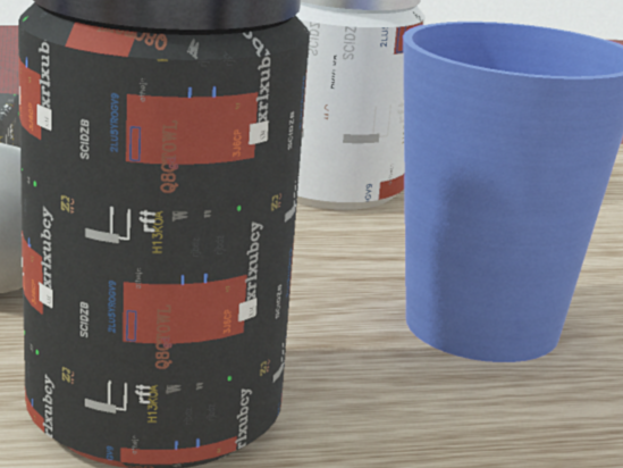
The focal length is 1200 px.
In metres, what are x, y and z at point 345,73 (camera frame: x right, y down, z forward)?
(0.015, -0.072, 0.535)

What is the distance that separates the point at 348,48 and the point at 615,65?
0.136 m

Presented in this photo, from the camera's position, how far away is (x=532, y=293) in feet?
1.382

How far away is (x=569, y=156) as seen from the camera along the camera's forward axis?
39.7cm

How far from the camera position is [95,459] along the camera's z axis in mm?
350

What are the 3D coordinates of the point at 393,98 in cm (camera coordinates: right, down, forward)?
(3.7, -6.2, 54.8)

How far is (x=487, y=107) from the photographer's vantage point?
1.279 feet

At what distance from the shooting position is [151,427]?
33.9 cm

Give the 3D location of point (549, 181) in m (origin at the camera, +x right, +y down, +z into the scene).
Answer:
(0.079, -0.018, 0.400)

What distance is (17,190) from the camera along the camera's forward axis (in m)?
0.427

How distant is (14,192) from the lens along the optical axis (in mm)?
426

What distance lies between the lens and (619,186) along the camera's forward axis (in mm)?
629

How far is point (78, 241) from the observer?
0.322 m
